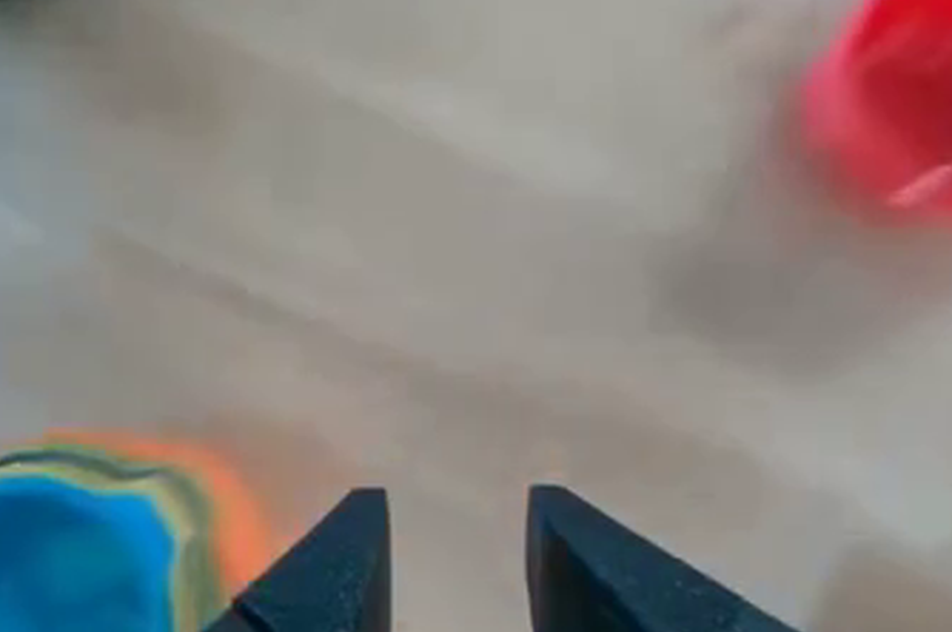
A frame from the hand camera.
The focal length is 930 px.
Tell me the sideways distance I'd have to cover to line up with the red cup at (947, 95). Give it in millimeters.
I'd say 128 mm right.
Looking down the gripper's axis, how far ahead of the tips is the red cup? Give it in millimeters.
137 mm from the fingertips.
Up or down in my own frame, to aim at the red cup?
Looks like up.
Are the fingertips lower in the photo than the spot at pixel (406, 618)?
No.
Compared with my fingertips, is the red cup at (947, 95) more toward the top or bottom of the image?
The red cup at (947, 95) is closer to the top edge than the fingertips.
